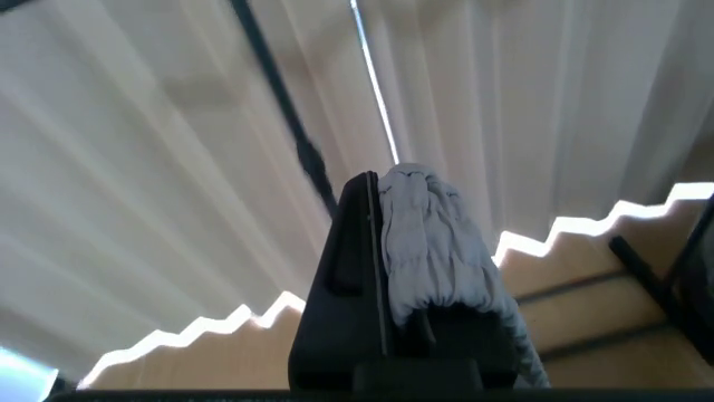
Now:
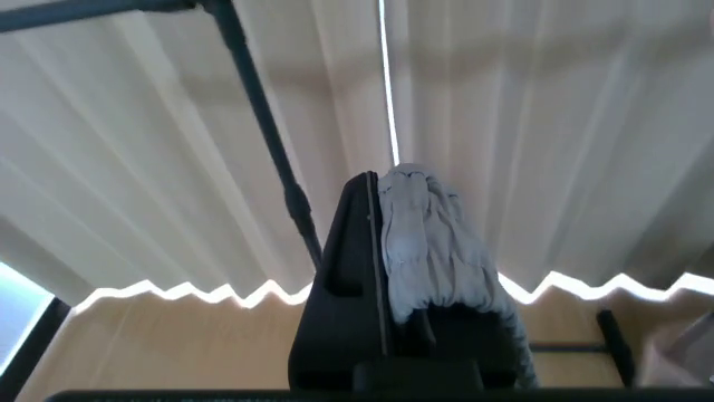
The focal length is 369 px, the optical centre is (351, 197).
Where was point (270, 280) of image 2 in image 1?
[285, 292]
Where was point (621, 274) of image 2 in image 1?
[620, 200]
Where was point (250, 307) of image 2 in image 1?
[269, 326]
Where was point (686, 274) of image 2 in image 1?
[676, 184]
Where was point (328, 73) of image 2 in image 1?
[305, 50]
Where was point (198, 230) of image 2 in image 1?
[201, 255]
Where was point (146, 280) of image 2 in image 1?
[156, 330]
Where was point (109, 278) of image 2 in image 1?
[114, 338]
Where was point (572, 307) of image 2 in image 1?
[584, 245]
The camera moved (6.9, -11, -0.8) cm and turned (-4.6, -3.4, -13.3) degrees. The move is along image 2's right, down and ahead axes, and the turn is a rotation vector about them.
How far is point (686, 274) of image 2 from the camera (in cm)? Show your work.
Same point in image 1: (676, 184)
Lens distortion: small
Corrected for the turn = (676, 184) rotated by (4.6, 3.4, 13.3) degrees = (713, 235)
Parallax in y = 235 − 274 = -39 px
Pixels from centre = 235 − 197 = 38 px
Depth = (focal length × move down − pixels from centre × move ahead) ÷ parallax = (369 × (-11) − 38 × (-0.8)) ÷ (-39) = (-4059 − (-30.4)) ÷ (-39) = -4028.6 ÷ (-39) = 103.3 cm
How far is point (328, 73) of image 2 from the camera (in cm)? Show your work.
Same point in image 1: (305, 50)
Lens distortion: small
Corrected for the turn = (305, 50) rotated by (4.6, 3.4, 13.3) degrees = (365, 11)
Parallax in y = 11 − 73 = -62 px
Pixels from centre = 11 − 197 = -186 px
Depth = (focal length × move down − pixels from centre × move ahead) ÷ parallax = (369 × (-11) − (-186) × (-0.8)) ÷ (-62) = (-4059 − 148.8) ÷ (-62) = -4207.8 ÷ (-62) = 67.9 cm
